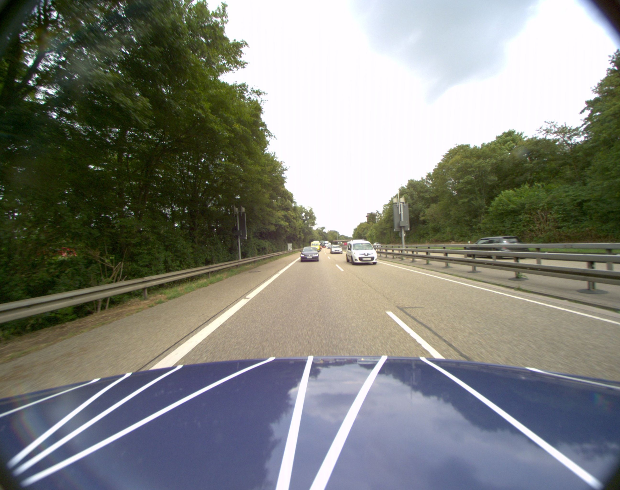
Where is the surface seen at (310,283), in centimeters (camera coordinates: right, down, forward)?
(-3, 157, 945)

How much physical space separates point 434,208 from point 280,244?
114 ft

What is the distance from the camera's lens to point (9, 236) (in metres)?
5.13

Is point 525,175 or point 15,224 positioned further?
point 525,175

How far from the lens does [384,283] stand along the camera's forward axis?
915 centimetres

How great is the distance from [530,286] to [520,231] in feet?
84.6

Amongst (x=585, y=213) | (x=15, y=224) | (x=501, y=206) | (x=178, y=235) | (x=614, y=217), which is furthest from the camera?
(x=501, y=206)

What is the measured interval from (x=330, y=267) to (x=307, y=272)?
3.12 meters

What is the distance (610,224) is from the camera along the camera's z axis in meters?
18.2

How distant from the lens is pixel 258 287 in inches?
352

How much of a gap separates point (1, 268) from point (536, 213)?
37.7 m

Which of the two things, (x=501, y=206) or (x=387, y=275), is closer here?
(x=387, y=275)

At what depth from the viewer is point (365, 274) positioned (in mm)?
12068

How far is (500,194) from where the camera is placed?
109 feet

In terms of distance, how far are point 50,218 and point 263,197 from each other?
404 inches

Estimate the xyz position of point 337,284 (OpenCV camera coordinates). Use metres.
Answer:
(1.09, 1.57, 9.13)

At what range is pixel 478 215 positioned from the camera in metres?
36.5

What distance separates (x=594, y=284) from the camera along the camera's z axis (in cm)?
518

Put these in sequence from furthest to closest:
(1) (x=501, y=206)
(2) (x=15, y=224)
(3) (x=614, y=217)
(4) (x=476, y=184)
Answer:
(4) (x=476, y=184)
(1) (x=501, y=206)
(3) (x=614, y=217)
(2) (x=15, y=224)

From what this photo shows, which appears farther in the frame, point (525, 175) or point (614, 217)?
point (525, 175)

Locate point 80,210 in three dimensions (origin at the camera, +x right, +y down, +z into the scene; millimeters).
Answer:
(-7235, -1153, 6829)

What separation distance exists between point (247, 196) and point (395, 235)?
204 ft

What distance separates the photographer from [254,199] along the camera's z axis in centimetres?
1517
